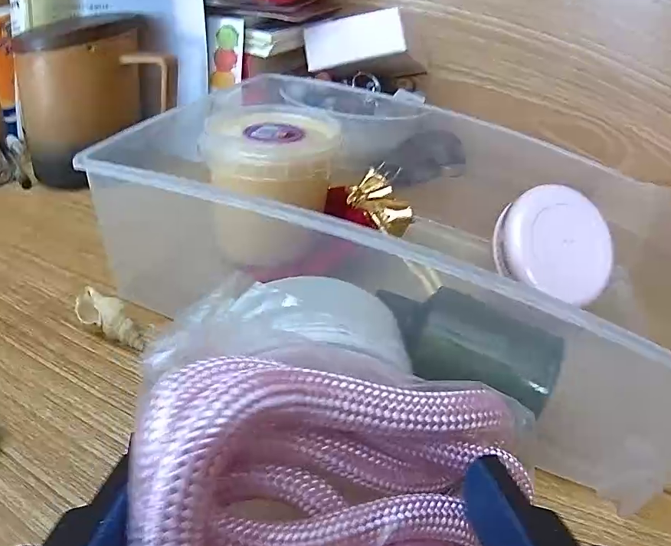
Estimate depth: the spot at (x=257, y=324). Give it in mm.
119 mm
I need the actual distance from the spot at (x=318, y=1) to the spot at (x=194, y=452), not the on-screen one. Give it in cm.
32.4 cm
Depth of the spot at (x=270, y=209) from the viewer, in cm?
14.4 cm
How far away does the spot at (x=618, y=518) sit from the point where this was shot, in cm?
14.5 cm
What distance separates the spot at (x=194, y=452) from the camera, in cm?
7.8 cm
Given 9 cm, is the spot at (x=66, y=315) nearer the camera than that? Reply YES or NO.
NO
